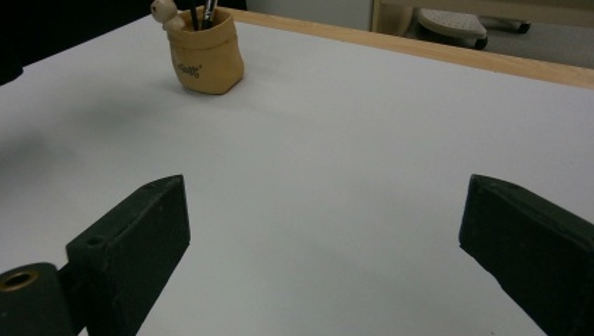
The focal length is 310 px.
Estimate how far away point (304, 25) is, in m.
0.547
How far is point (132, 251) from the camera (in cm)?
6.2
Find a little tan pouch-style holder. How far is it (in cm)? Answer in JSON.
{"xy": [206, 59], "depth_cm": 33.3}
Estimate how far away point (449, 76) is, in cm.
35.7
